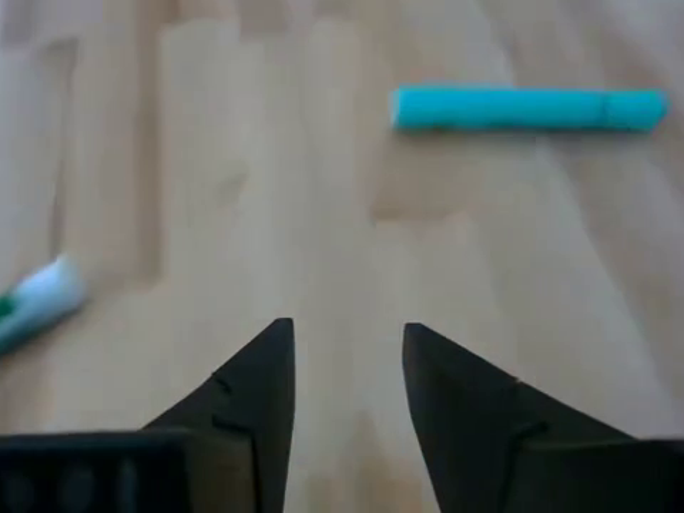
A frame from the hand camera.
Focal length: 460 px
[request] Say which is nearer to the lens: the point at [479, 305] or the point at [633, 24].
[reply] point at [479, 305]
[request] Say which is nearer to the lens: the point at [39, 101] or the point at [563, 348].
[reply] point at [563, 348]
[request] Say which is nearer to the lens: the point at [453, 395] or the point at [368, 449].
[reply] point at [453, 395]
[request] depth of the point at [27, 250]
[cm]
[reply] 18.5
